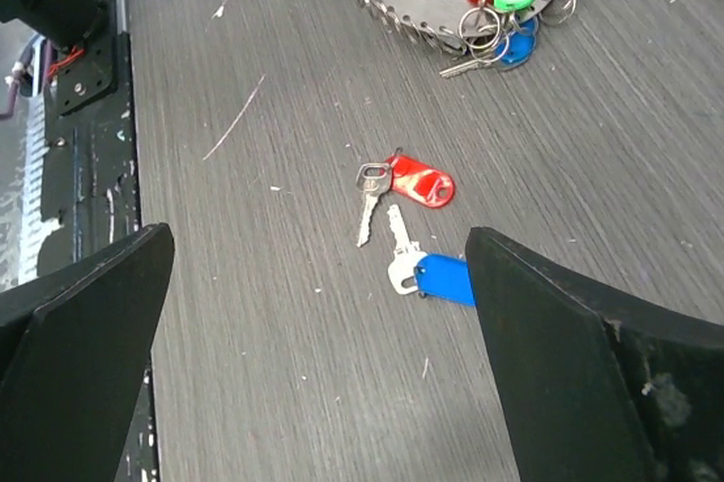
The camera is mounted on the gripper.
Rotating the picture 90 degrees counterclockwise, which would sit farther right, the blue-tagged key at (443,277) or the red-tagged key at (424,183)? The blue-tagged key.
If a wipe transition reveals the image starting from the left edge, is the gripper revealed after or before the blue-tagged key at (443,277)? Before.
